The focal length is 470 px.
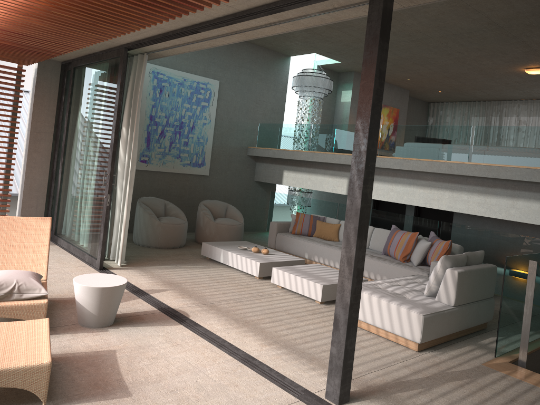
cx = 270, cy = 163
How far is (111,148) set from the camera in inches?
239

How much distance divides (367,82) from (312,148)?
6232mm

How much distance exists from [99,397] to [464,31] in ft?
25.7

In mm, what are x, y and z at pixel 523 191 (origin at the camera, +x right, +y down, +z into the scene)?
(3548, 389, 6526)

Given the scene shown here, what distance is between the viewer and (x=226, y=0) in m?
3.42

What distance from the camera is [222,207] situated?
30.1 feet

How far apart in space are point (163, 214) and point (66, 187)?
1.76 meters

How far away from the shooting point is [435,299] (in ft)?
16.0

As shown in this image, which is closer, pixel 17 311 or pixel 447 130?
pixel 17 311

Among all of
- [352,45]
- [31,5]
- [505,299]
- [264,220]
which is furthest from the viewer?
[264,220]

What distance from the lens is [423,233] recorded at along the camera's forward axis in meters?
8.16

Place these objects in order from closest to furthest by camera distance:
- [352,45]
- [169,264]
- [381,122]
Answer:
[169,264], [352,45], [381,122]

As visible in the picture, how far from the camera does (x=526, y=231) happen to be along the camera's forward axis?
7.99 m

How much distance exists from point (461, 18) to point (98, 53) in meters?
5.67

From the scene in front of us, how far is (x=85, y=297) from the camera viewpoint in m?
4.09

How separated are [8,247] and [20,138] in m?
9.10

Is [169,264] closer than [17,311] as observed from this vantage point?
No

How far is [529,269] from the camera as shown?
4.42m

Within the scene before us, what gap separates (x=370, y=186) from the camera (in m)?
3.28

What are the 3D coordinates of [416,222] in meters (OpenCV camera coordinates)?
(2.60, 1.05, 8.27)

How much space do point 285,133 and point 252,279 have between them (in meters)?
4.35

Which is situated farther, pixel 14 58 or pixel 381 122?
pixel 381 122

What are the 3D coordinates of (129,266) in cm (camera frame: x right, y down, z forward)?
(-193, 142, 640)
